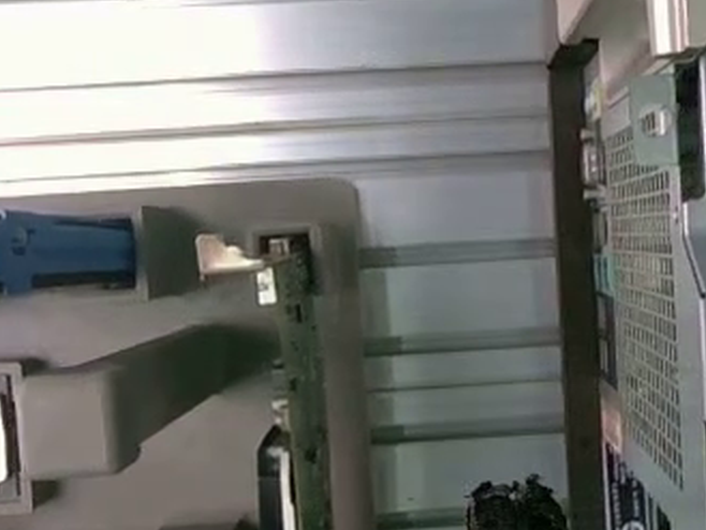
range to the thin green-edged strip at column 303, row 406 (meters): 0.314
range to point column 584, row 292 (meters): 0.351
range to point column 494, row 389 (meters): 0.375
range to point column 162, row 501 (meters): 0.387
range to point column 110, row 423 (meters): 0.244
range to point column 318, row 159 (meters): 0.381
